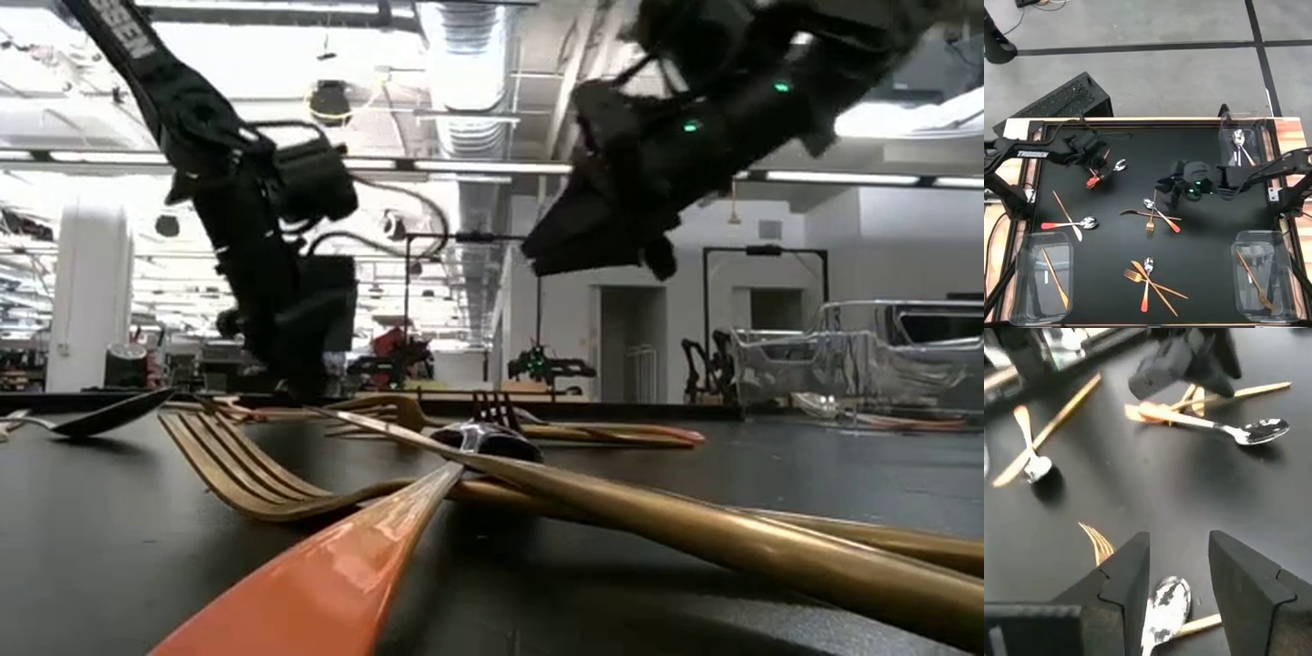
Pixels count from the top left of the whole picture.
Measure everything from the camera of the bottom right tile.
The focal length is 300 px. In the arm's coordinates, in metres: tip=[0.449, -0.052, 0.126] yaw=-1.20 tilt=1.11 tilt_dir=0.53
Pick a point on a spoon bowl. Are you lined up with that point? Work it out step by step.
Spoon bowl: pixel (1166, 602)
Where the gripper would land if lowered vertically: (1223, 638)
Offset right in the picture ≈ -0.036 m
Offset up in the picture ≈ 0.024 m
Picture right, in the arm's axes = (cos(yaw), sin(yaw)) = (cos(-1.20), sin(-1.20)) = (0.362, -0.932)
Picture up, in the arm's axes = (-sin(yaw), cos(yaw)) = (0.932, 0.362)
Move = offset right * picture right + offset up * picture up = -0.036 * (0.362, -0.932) + 0.024 * (0.932, 0.362) = (0.009, 0.042) m
Target = tip + move = (0.449, -0.052) + (0.009, 0.042) = (0.458, -0.010) m
Distance to move = sqrt(0.009^2 + 0.042^2) = 0.043 m
Lined up (within 0.02 m)? 0.043 >= 0.02, so no
